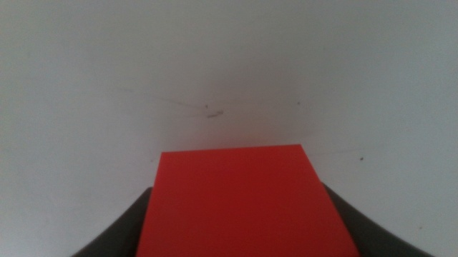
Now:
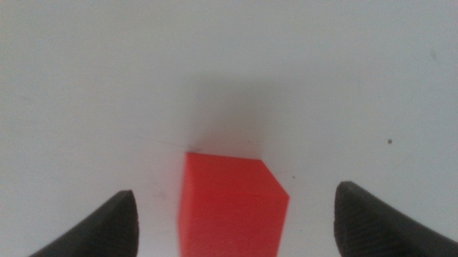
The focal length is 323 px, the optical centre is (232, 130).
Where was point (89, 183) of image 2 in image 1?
[61, 147]
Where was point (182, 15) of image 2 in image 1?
out of view
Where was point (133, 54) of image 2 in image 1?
out of view
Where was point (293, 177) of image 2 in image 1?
[369, 151]
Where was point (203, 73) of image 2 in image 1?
out of view
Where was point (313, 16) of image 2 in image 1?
out of view
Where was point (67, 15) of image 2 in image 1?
out of view
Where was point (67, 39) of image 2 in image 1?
out of view
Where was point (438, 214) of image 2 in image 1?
out of view
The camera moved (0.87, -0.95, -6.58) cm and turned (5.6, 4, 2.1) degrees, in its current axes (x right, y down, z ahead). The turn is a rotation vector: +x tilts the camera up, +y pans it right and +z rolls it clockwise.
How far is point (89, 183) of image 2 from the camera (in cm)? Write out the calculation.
Match in image 1: (61, 147)
Lens distortion: small
Corrected for the turn = (61, 147) rotated by (-5.6, -4, -2.1) degrees = (30, 187)
Parallax in x = 30 - 89 = -59 px
Pixels from centre = 30 - 232 = -202 px
Depth = (focal length × move right - pixels from centre × move ahead) / parallax = (323 × 0.87 - (-202) × (-6.58)) / (-59) = (281.01 - 1329.16) / (-59) = -1048.15 / (-59) = 17.8 cm
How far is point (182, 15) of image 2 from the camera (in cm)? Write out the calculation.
Match in image 1: out of view, so can't triangulate
Depth ≈ 16.3 cm
